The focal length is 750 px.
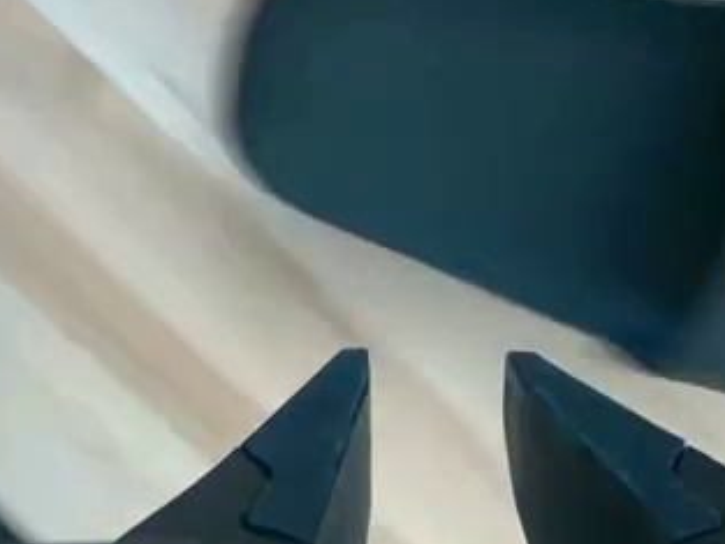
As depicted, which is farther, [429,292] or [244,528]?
[429,292]

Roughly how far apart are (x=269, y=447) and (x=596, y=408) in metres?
0.038

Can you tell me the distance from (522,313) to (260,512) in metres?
0.172

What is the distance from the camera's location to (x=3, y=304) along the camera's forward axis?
0.256 meters

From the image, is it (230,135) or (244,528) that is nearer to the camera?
(244,528)

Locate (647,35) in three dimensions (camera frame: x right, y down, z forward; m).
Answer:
(0.076, -0.063, 0.198)

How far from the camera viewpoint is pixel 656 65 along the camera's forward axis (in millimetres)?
198

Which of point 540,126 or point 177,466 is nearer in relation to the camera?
point 540,126

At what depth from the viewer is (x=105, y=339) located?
251 millimetres

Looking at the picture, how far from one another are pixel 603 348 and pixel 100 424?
16.6cm

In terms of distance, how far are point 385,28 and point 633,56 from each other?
6.8 centimetres

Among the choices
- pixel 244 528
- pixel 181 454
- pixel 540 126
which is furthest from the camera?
pixel 181 454

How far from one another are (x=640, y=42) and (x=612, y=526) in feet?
0.527

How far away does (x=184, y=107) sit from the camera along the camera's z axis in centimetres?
23.2

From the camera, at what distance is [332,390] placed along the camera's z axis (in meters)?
0.091

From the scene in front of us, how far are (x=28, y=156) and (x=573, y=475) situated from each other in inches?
8.51

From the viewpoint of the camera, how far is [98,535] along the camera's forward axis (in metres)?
0.266

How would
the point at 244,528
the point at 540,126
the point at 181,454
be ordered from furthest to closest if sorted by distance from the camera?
the point at 181,454 > the point at 540,126 > the point at 244,528

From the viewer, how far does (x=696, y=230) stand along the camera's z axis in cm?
20.2

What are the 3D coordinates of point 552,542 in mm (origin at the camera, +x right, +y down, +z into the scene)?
(22, 32, 88)

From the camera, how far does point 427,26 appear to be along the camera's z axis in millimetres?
208

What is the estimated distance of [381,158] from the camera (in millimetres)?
217

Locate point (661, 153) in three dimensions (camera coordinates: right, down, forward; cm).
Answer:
(8.0, -3.2, 20.1)
